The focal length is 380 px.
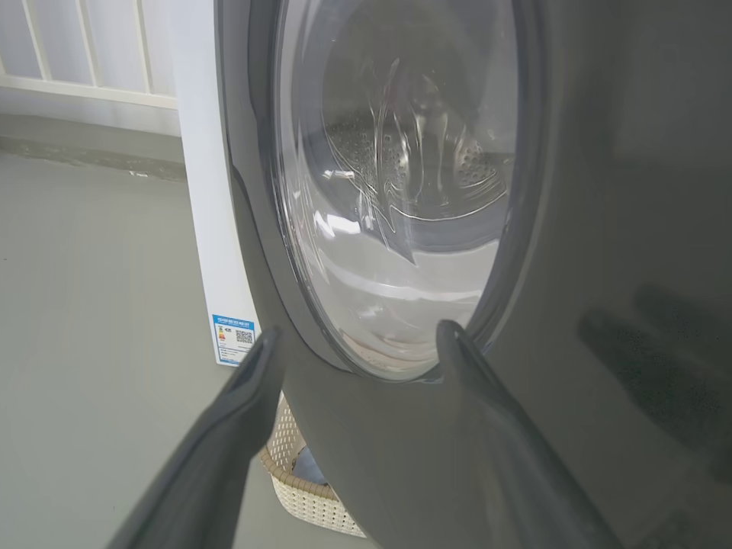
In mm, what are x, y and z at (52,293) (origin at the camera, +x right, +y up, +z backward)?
(-588, -35, -709)

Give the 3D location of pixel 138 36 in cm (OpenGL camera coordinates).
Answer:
(-57.5, 60.1, -93.4)

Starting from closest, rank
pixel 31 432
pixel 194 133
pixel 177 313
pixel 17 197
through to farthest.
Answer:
1. pixel 194 133
2. pixel 31 432
3. pixel 177 313
4. pixel 17 197

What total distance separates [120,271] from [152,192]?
36.8 cm

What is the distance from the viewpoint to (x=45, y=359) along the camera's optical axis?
0.598m

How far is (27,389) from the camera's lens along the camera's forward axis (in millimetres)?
554

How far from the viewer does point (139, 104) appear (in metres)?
1.089

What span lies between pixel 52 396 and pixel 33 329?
0.538 ft

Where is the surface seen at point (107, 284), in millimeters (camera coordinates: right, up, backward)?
(-509, -19, -751)

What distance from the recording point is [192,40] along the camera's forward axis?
36.3 cm

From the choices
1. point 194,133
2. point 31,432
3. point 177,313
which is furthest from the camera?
point 177,313

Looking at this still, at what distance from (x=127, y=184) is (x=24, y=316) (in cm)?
54.0

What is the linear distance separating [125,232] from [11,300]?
0.267 m

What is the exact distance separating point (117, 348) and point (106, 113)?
0.839 meters

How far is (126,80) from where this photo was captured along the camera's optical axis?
100.0cm

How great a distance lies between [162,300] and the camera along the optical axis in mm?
740

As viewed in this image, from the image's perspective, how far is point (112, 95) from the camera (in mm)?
1023

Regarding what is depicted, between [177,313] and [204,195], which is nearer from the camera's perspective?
[204,195]

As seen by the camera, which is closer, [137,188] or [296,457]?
[296,457]

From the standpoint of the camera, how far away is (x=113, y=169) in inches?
44.13

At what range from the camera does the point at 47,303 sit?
2.262 ft

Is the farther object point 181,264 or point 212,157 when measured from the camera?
point 181,264

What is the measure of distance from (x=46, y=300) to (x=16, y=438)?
0.951 ft
